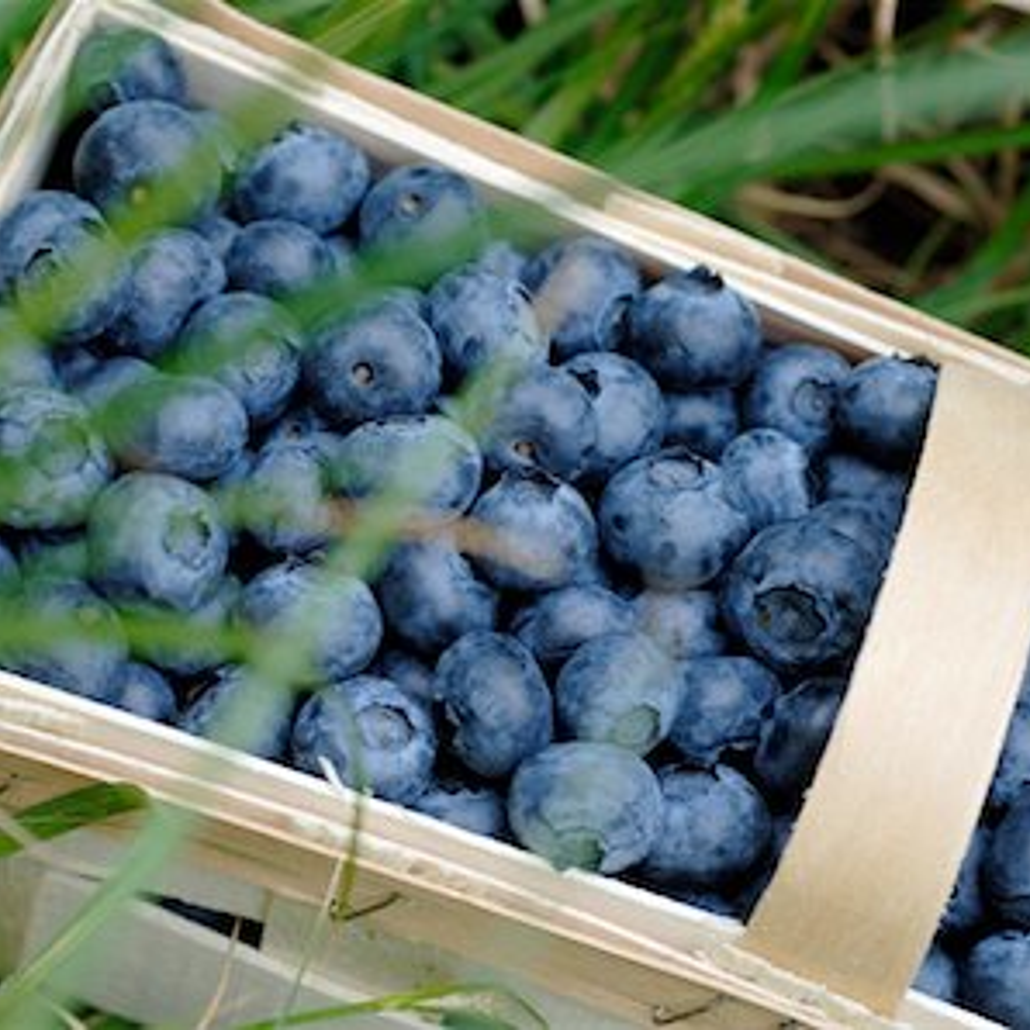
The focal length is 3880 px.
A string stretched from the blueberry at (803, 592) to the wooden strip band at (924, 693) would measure 0.8in.
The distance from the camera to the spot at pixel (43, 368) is 15.7in.
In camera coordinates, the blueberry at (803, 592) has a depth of 15.4in.
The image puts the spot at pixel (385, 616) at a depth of 15.5in.
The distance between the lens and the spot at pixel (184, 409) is 15.4in.
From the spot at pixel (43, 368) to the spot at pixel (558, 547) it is 2.2in.
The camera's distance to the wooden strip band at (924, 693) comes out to 14.8in.
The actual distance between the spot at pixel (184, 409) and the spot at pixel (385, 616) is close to 1.1in.
